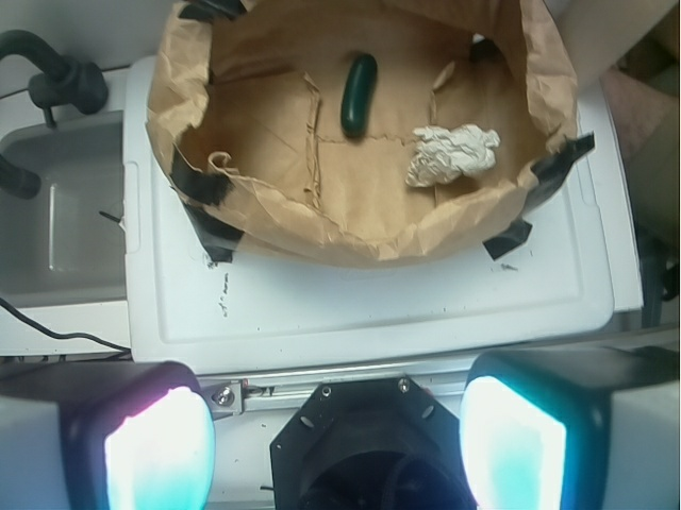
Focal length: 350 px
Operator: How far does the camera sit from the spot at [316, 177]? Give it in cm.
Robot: 29.0
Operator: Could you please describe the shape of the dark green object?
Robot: It is long and cylindrical with rounded ends.
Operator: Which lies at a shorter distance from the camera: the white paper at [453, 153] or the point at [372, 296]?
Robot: white paper
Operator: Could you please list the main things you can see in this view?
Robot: Cucumber, crumpled paper, brown paper, black tape, sink, faucet
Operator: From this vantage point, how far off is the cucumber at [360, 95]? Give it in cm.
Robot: 28.5
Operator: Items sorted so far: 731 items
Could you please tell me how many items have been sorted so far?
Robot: So far, 731 items have been sorted.
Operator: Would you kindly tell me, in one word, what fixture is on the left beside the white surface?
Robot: Sink
